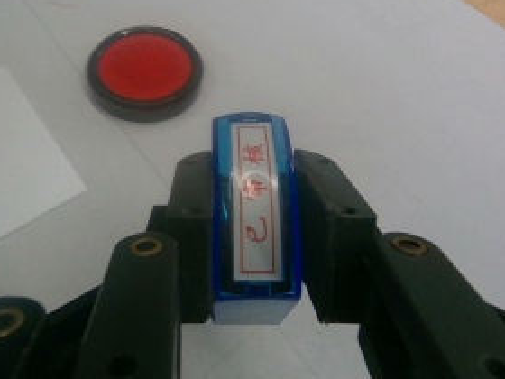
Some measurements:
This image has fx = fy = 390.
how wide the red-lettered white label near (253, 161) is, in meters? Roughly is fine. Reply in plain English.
For the red-lettered white label near (253, 161), the width is 0.01 m.
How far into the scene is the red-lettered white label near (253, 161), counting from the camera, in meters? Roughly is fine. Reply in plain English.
From the viewpoint of this photo, the red-lettered white label near (253, 161) is 0.09 m away.
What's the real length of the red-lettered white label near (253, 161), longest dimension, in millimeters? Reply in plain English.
At its longest, the red-lettered white label near (253, 161) measures roughly 36 mm.
